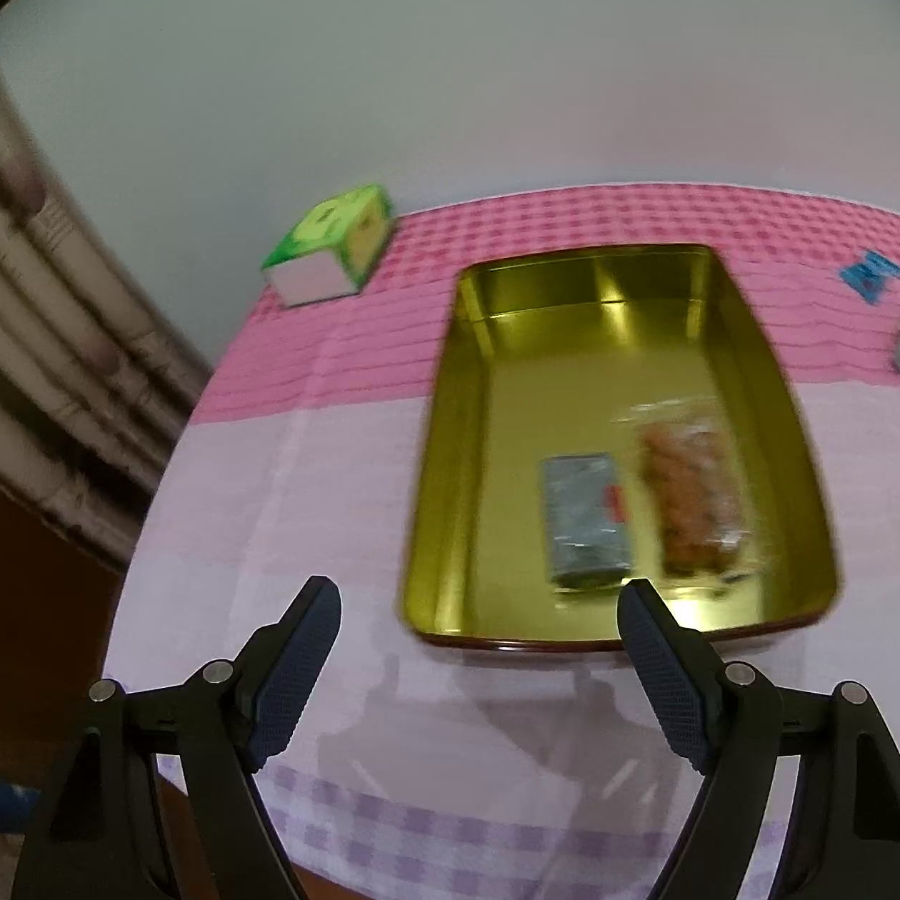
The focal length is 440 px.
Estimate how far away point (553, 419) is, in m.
0.25
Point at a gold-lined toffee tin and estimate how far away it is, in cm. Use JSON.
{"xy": [467, 438], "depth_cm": 25.1}
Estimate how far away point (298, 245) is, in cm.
36.0
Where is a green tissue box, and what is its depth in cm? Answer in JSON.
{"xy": [332, 246], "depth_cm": 34.4}
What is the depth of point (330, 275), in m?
0.37
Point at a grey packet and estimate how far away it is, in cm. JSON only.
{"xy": [582, 517], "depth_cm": 18.7}
